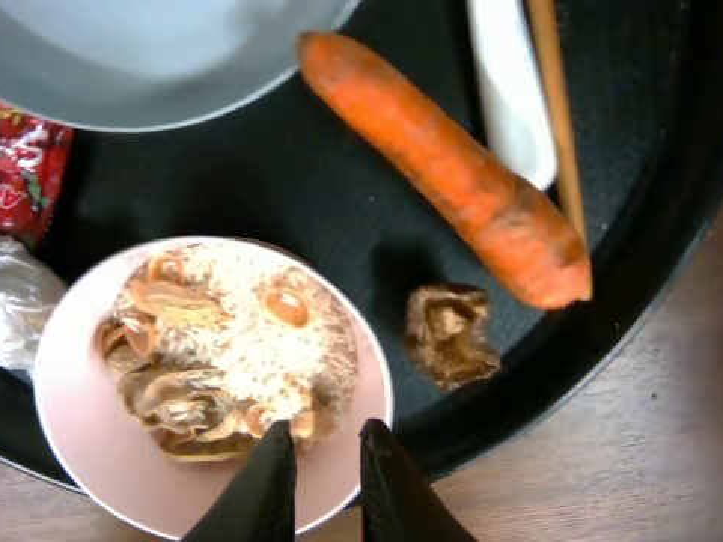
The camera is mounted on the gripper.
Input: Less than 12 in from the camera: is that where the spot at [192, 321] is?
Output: Yes.
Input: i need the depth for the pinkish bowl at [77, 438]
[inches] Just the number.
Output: 6.7
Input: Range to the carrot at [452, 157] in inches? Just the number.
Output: 6.2
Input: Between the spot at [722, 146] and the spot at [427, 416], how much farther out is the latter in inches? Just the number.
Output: 1.9
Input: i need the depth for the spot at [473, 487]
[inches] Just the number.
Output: 9.6
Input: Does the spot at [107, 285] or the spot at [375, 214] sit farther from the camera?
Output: spot at [375, 214]
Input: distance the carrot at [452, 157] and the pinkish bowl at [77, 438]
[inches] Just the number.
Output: 6.5
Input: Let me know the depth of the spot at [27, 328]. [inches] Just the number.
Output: 7.0
